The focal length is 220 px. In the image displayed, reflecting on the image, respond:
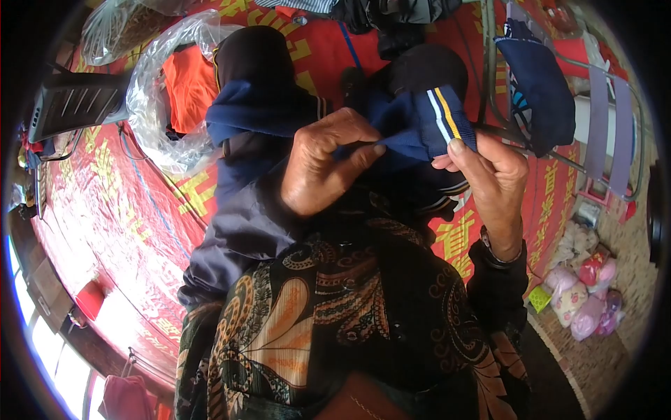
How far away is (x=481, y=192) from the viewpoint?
0.160 metres

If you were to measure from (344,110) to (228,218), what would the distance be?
0.163 meters

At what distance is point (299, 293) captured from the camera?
17.8cm

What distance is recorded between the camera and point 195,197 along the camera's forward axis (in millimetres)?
722

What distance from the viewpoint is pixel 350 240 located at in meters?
0.230

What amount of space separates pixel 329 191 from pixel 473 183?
13.1 centimetres

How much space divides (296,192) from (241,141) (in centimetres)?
14.4

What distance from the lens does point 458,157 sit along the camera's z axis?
0.163 meters

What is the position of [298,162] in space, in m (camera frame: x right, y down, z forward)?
(-0.036, -0.045, 0.183)

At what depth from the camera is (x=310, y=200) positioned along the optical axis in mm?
195

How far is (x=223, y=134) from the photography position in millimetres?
262

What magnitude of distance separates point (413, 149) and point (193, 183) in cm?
82.3

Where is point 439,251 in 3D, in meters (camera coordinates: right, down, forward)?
(0.526, 0.199, 1.023)

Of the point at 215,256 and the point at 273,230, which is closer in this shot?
the point at 273,230

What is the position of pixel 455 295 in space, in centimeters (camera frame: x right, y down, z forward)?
(12.8, 9.1, 19.8)

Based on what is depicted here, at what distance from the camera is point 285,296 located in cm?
17.6

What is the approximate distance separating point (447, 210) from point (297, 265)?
0.814ft

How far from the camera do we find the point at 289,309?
0.551ft

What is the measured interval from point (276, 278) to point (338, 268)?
0.197ft
